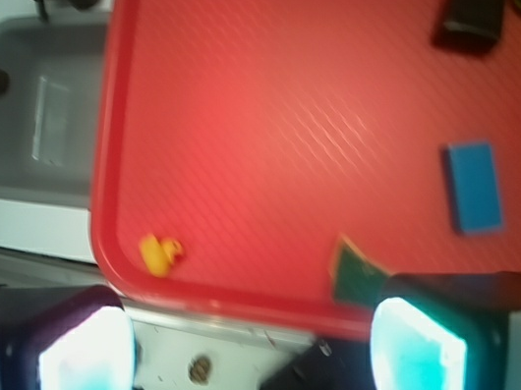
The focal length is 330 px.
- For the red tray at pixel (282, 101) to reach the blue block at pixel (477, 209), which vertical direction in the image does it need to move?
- Down
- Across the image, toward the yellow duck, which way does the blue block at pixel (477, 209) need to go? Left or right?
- Left
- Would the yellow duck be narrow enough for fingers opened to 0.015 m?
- No
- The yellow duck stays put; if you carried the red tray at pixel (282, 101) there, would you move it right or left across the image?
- Left
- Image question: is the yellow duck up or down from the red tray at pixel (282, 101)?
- Down
